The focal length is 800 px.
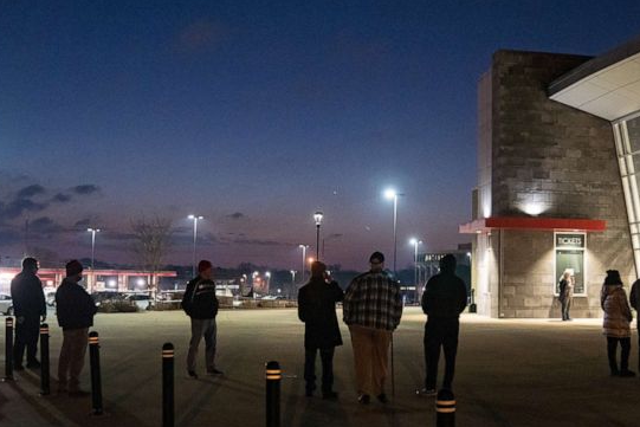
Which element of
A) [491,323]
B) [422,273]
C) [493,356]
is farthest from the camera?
[422,273]

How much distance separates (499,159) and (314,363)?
64.9ft

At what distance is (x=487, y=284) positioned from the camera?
29558 millimetres

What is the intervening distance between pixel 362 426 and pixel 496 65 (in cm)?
2312

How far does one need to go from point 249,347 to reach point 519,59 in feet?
56.1

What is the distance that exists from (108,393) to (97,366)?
6.42 feet

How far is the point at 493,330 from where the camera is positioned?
2260 cm

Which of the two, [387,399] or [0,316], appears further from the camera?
[0,316]

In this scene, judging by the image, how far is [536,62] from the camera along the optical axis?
96.6 feet

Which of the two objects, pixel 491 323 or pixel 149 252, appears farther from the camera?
pixel 149 252

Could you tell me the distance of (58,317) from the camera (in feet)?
36.1

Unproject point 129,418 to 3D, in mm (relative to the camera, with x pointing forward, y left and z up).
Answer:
(9287, 2148, -2333)

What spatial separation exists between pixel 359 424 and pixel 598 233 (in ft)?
73.9

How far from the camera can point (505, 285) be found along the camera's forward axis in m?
28.3

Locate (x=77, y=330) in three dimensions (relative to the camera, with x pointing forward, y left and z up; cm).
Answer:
(1127, 329, -161)

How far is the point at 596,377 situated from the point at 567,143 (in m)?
18.5

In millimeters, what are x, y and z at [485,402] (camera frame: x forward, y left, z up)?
(9793, -2075, -2373)

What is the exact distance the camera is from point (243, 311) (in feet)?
123

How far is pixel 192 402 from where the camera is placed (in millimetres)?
10164

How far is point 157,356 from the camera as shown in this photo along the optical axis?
16.0m

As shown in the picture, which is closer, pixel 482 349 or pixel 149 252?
pixel 482 349

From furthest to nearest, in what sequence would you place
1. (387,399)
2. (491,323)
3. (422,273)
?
(422,273), (491,323), (387,399)

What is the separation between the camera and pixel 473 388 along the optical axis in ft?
36.2
